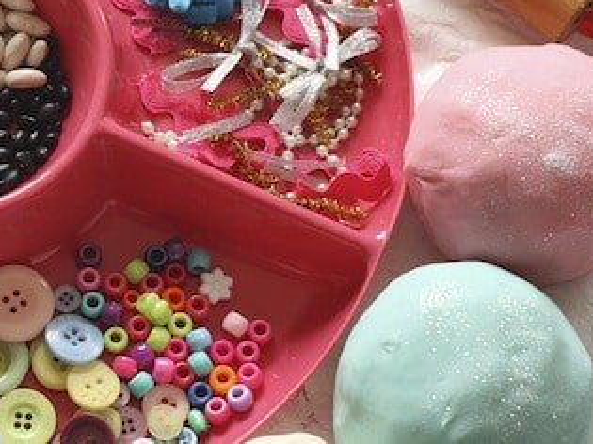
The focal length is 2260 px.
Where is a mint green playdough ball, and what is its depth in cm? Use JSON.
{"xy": [464, 364], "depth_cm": 73.9}
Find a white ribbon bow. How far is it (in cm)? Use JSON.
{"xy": [319, 66], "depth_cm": 81.9}
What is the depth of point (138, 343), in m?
0.784
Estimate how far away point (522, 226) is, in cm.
77.3
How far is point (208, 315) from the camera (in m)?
0.793
